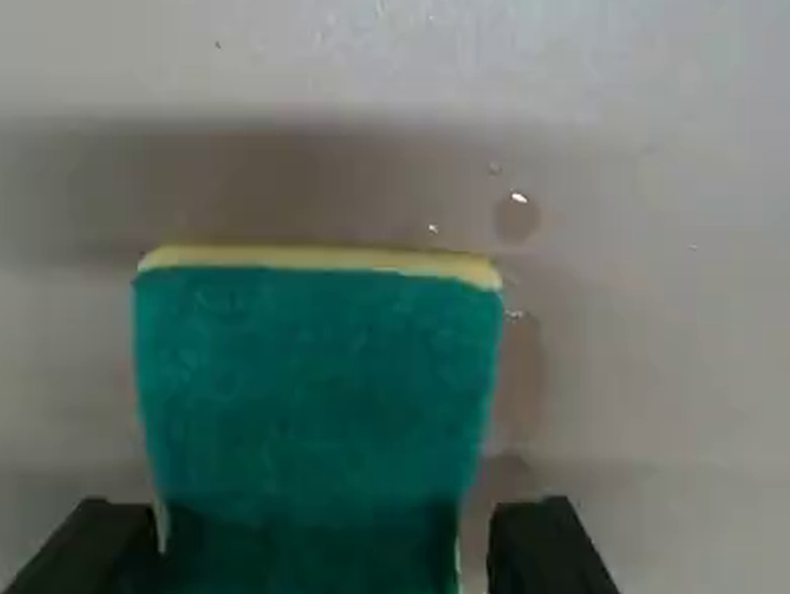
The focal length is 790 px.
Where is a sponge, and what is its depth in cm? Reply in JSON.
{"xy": [317, 382], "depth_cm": 14.0}
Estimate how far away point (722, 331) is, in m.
0.173
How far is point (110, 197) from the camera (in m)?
0.164
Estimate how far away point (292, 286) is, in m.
0.136
